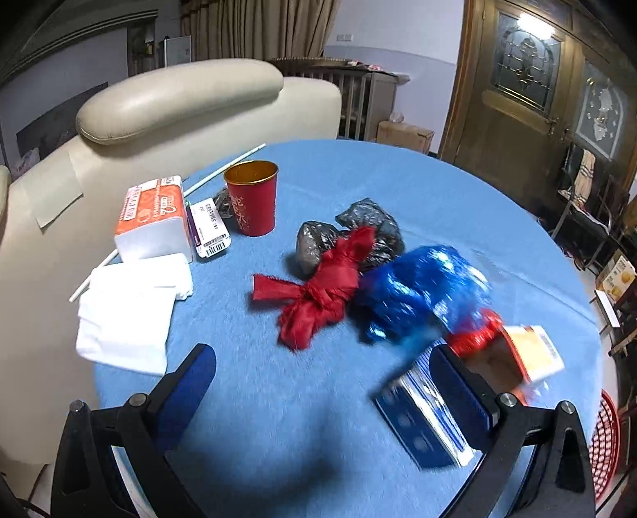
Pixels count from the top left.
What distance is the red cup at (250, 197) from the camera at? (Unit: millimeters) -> It's about 287 millimeters away.
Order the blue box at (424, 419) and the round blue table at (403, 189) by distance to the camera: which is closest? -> the blue box
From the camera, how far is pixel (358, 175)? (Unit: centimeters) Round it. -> Around 47 centimeters.
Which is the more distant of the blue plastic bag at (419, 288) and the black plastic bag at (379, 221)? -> The black plastic bag lies farther out.
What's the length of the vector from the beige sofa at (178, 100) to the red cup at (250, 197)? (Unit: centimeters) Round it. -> Looks like 36 centimeters.
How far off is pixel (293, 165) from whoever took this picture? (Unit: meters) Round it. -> Looks like 0.49 meters.
